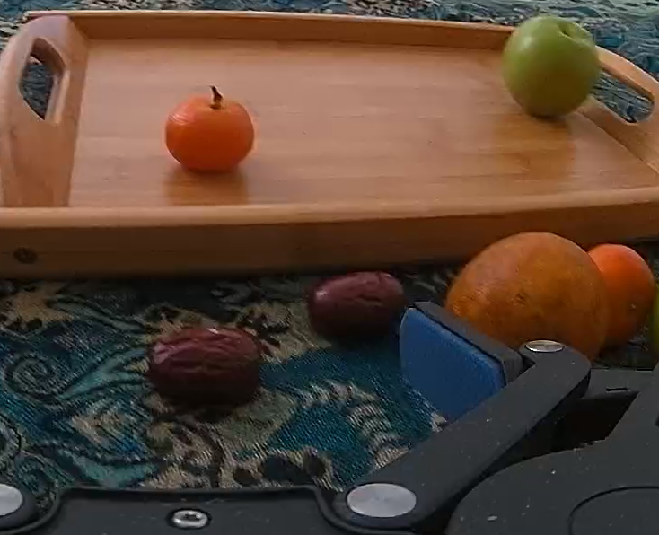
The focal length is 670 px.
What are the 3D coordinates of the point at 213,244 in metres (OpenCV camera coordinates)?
(-0.037, -0.007, 0.215)

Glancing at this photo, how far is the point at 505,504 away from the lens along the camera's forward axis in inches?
2.62

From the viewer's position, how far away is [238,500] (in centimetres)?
6.7

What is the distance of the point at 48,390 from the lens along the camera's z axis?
173mm

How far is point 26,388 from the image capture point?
0.562 feet

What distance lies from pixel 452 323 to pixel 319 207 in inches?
4.12

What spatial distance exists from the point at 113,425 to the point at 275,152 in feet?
0.537

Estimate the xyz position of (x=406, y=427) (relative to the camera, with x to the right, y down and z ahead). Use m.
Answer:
(0.022, 0.045, 0.184)

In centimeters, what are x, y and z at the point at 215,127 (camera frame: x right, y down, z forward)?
(-4.4, -5.5, 25.5)

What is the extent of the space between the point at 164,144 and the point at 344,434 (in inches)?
6.57

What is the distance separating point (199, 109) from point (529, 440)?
0.207m

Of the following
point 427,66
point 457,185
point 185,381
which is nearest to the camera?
point 185,381

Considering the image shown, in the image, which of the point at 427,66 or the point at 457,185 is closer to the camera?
the point at 457,185

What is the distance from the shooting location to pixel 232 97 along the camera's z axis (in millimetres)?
341

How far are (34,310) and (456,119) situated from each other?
24.2cm

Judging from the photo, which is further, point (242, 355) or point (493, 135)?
point (493, 135)

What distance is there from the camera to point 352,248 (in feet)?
0.760

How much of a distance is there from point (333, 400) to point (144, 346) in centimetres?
5.8

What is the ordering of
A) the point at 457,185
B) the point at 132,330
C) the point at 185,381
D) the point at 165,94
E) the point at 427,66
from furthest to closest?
the point at 427,66 → the point at 165,94 → the point at 457,185 → the point at 132,330 → the point at 185,381

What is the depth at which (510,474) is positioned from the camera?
7.2 centimetres

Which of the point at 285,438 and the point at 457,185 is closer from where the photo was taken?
the point at 285,438

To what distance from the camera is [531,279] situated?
181mm

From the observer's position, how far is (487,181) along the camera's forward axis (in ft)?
0.983
